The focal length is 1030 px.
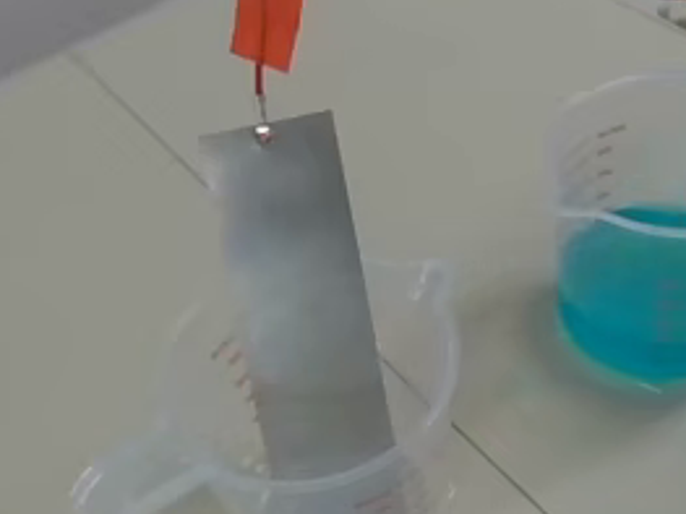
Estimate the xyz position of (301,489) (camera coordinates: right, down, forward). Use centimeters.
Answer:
(-1.2, 6.6, 28.8)

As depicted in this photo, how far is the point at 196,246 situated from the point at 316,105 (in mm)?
118

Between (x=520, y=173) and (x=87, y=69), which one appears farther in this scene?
(x=87, y=69)

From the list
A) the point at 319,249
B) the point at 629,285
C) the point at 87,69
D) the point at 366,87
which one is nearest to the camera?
the point at 319,249

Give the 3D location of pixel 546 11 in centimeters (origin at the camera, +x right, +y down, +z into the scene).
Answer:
(11.4, -13.9, 60.2)

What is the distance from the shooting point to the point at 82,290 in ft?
1.573

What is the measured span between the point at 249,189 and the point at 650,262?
14.0 cm

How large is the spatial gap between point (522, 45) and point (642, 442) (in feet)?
0.884

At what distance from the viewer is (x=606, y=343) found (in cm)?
39.5

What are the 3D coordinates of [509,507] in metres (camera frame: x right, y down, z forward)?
(0.060, 0.091, 0.369)

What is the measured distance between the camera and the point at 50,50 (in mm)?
772

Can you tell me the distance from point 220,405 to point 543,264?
17.1 centimetres

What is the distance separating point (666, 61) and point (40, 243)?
0.337 m

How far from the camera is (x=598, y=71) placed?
55.5 centimetres

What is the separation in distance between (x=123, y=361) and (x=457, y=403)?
0.147 meters

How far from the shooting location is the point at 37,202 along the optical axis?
53.3 cm

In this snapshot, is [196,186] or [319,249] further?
[196,186]

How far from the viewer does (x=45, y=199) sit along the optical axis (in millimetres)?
532

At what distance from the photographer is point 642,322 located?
379 mm

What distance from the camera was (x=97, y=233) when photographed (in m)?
0.508

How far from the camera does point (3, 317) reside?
1.553 ft

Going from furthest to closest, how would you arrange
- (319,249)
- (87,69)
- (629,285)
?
(87,69), (629,285), (319,249)
